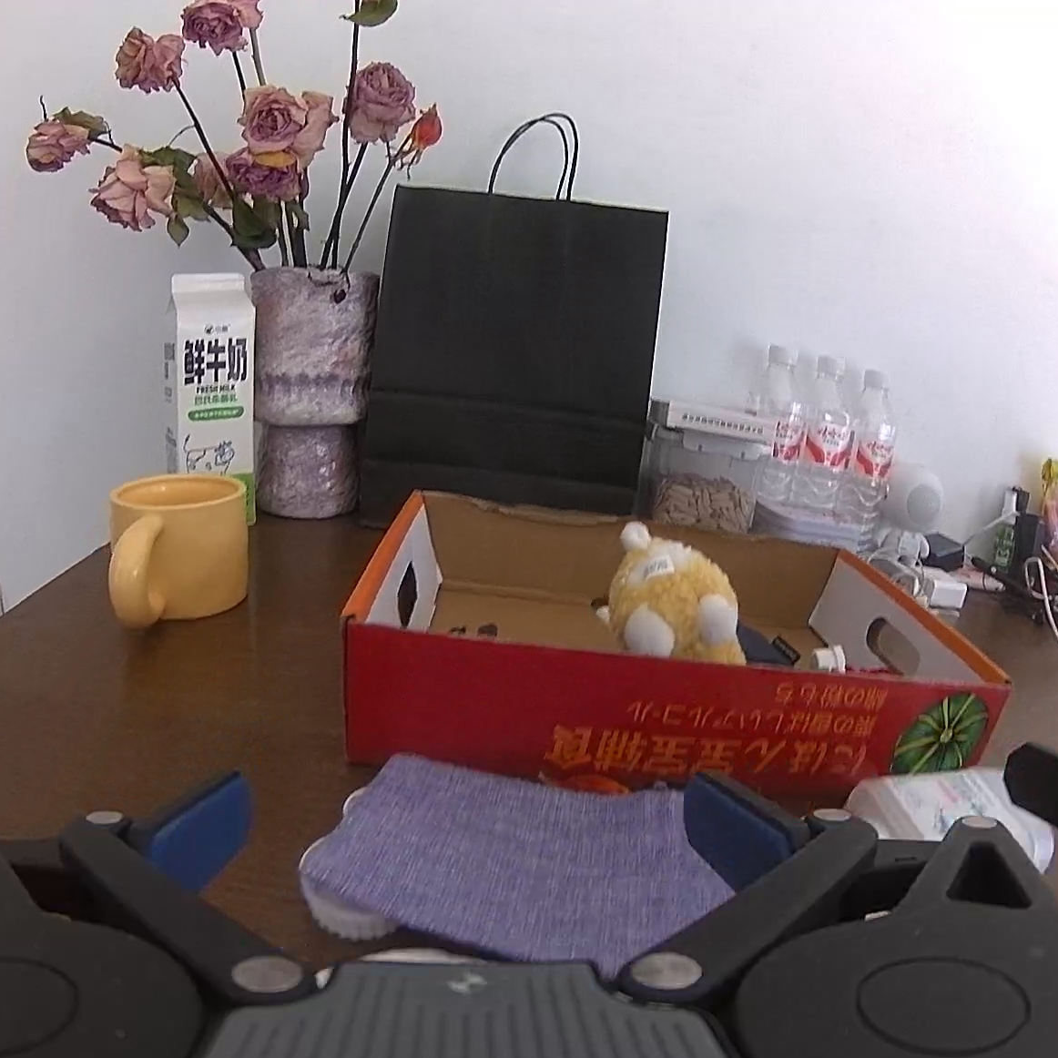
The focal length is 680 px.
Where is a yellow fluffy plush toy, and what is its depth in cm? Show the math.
Location: (674, 602)
Edges: (611, 581), (739, 616)
Apparent span = sqrt((739 - 611)^2 + (616 - 581)^2) = 133 px
True span ≈ 5.4 cm
Distance = focal length * true span / apparent span = 680 * 5.4 / 133 = 27.6 cm
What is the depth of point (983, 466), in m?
0.681
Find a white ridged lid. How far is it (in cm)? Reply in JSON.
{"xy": [346, 916], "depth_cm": 19.7}
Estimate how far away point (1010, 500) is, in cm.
67.0
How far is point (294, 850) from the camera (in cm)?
24.0
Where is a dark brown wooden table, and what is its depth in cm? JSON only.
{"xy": [45, 693], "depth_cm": 31.2}
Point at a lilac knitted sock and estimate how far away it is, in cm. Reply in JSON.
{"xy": [519, 866], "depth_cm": 23.0}
